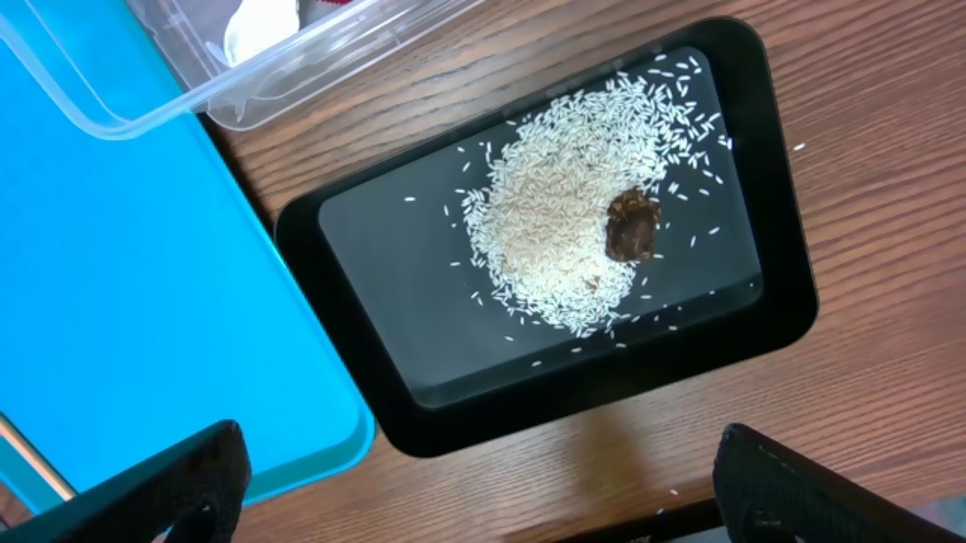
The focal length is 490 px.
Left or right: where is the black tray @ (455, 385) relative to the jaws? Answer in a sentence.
For the black tray, it's left.

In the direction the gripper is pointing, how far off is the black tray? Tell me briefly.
Close to 212 millimetres.

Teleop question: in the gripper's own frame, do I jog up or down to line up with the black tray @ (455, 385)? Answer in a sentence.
It's down in the gripper's frame.

